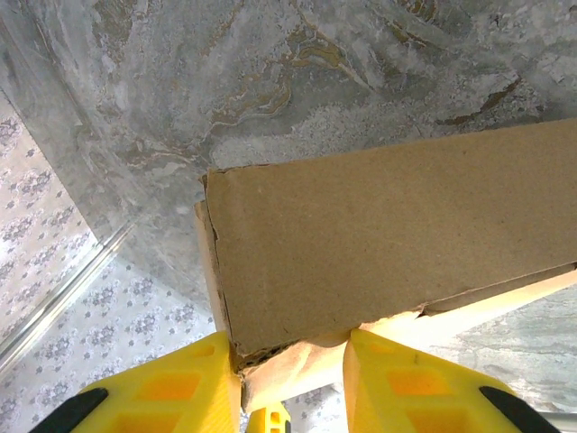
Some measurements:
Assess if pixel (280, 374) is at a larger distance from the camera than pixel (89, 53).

No

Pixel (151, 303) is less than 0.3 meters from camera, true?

No

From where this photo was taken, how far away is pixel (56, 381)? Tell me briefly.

0.702 meters or so.

